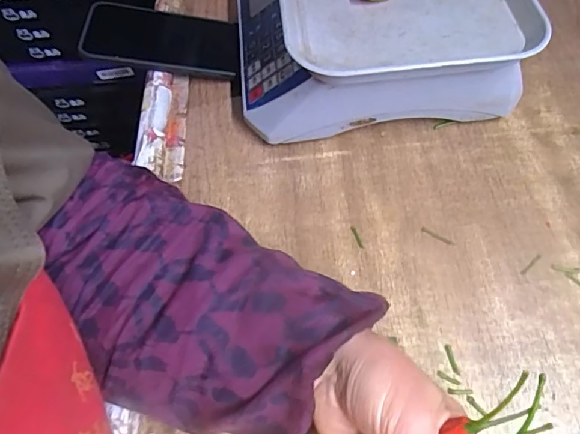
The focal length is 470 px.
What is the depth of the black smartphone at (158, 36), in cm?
47.8
